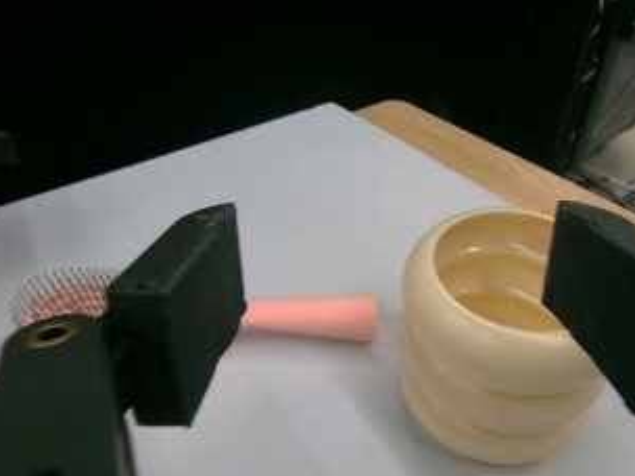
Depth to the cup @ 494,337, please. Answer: Depth: 7 inches.
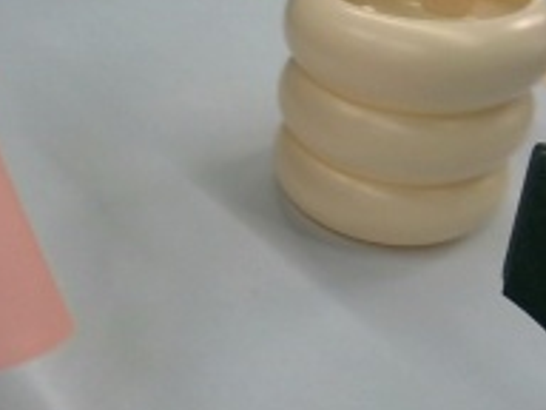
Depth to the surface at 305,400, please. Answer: Depth: 8 inches.
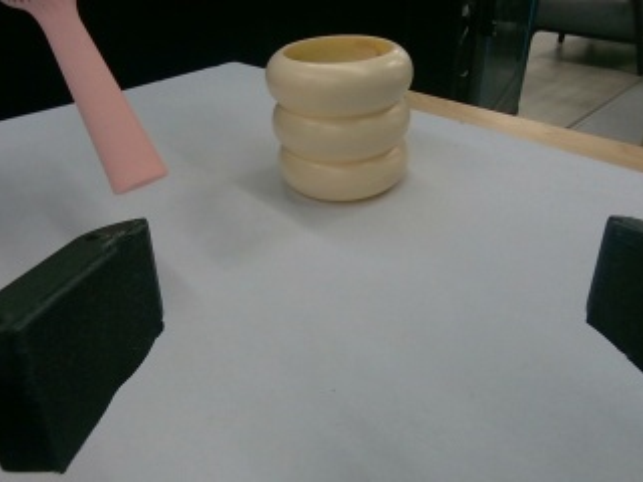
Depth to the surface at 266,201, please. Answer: Depth: 13 inches.
